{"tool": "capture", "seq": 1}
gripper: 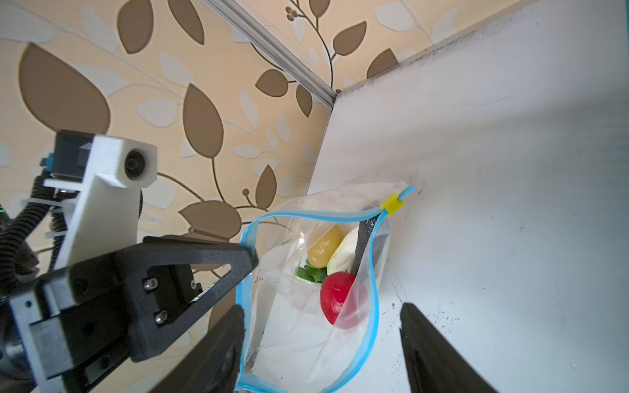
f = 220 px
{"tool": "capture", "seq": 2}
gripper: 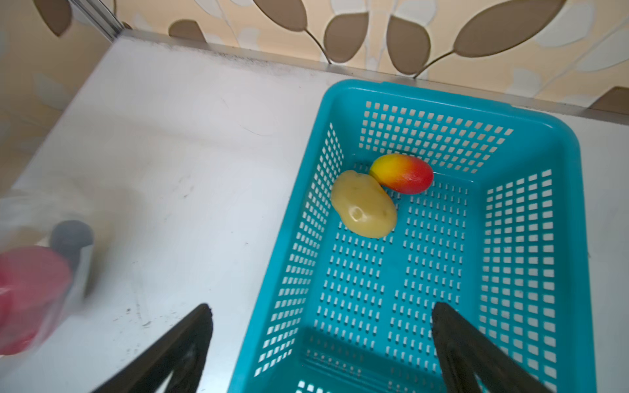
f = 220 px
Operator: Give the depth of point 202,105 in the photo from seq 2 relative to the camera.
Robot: 0.403 m
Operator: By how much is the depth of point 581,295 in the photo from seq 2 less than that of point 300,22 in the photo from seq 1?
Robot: 0.328 m
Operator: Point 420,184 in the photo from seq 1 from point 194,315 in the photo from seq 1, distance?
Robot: 0.325 m
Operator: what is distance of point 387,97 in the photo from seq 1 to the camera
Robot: 0.480 m
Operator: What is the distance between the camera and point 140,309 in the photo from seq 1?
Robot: 0.136 m
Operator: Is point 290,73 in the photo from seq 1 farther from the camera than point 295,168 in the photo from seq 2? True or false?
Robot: True
